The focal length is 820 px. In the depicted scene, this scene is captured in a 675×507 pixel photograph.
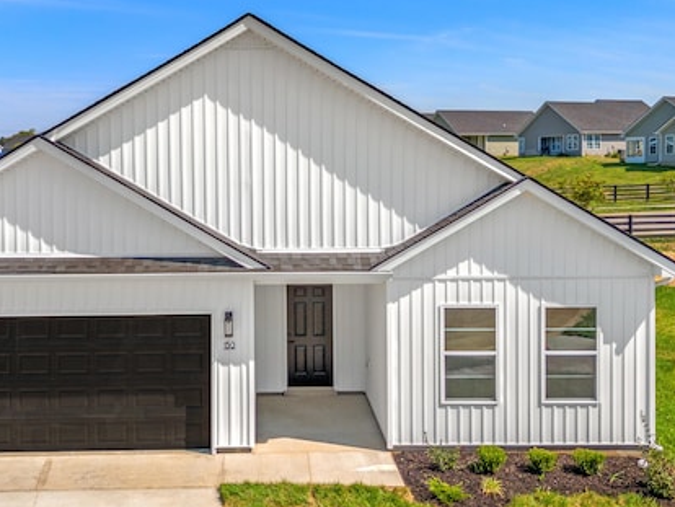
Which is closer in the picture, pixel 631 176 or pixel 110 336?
pixel 110 336

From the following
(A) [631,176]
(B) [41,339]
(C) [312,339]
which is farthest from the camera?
(A) [631,176]

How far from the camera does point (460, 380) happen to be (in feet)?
43.0

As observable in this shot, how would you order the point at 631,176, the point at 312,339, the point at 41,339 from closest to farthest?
1. the point at 41,339
2. the point at 312,339
3. the point at 631,176

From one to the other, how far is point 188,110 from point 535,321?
6.72 metres

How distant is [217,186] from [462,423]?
5628 millimetres

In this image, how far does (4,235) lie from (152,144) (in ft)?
9.67

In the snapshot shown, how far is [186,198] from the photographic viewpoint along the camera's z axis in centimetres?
1401

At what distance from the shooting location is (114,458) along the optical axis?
41.0 feet

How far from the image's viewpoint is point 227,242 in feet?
43.8

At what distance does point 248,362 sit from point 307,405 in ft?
9.79

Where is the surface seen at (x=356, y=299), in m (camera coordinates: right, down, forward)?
(0.36, 0.89, 16.09)

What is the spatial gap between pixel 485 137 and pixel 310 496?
70.0 meters

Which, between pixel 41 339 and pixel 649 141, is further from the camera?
pixel 649 141

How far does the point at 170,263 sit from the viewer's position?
12.7 meters

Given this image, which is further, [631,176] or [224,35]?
[631,176]

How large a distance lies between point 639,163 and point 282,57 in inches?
2080

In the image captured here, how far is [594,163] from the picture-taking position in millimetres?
62161

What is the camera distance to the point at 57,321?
1263 centimetres

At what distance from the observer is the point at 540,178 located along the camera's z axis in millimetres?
57343

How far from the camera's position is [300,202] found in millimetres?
14128

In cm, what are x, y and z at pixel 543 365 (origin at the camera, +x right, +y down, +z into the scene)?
(321, 176, 1310)

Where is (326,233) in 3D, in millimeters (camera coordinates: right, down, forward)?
(-190, -338, 14164)
